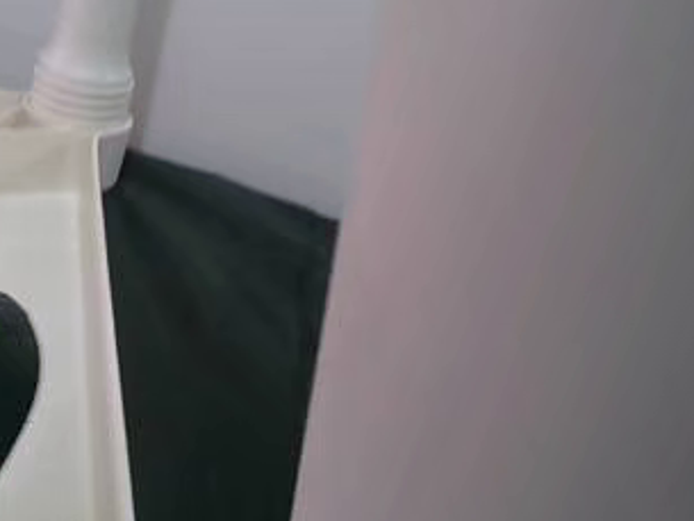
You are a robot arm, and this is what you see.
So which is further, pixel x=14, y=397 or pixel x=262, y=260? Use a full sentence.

From the camera's viewpoint, the farther of pixel x=14, y=397 and pixel x=262, y=260 is pixel x=262, y=260.

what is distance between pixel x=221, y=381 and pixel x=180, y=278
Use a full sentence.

From pixel x=221, y=381 to pixel x=180, y=278 it is 6.9 cm.

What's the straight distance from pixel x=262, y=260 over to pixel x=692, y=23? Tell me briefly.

Straight-line distance, pixel x=262, y=260 to pixel x=692, y=23: 33.3 cm.

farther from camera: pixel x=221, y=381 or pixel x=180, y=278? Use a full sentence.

Between pixel x=180, y=278 and pixel x=221, y=381, the one that lies farther from the camera is pixel x=180, y=278.

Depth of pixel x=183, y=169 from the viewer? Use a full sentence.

The camera sees pixel x=183, y=169 at a depth of 40.7 cm.

